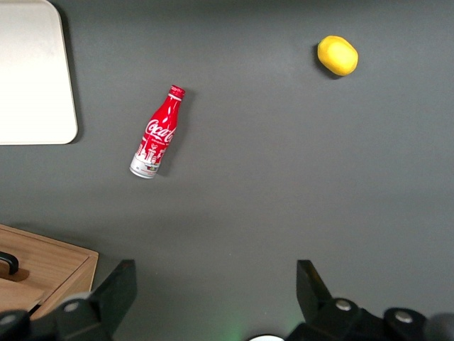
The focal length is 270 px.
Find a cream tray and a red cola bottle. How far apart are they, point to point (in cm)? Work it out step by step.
Cream tray: at (31, 70), depth ≈ 53.3 cm
Red cola bottle: at (157, 133), depth ≈ 52.9 cm
Difference in the image plane ≈ 27.9 cm
Depth difference = 53.3 - 52.9 = 0.4 cm
Distance = √(difference in the image plane² + depth difference²) = √(27.9² + 0.4²) = 27.9 cm
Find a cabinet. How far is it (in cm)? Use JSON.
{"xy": [42, 273], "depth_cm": 52.1}
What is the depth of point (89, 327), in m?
0.080
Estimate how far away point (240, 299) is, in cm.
67.2
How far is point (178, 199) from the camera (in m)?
0.605
